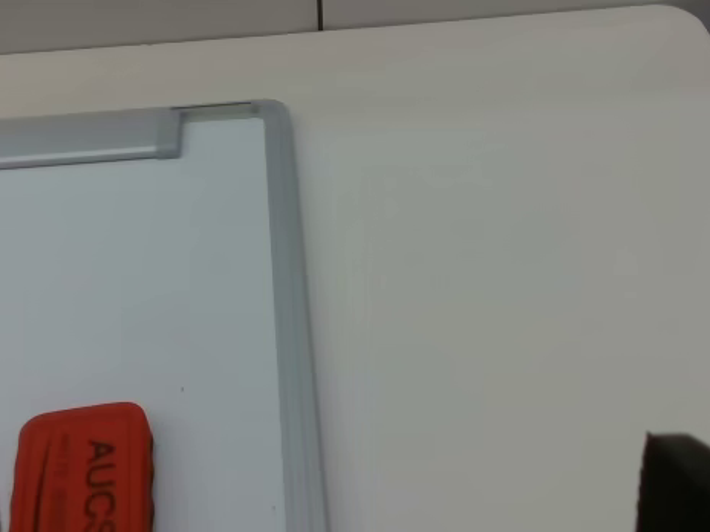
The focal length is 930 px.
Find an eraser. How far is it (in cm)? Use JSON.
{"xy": [84, 511], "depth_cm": 38.6}
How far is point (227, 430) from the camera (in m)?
0.43
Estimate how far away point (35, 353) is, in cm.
46.8
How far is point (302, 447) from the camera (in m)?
0.42
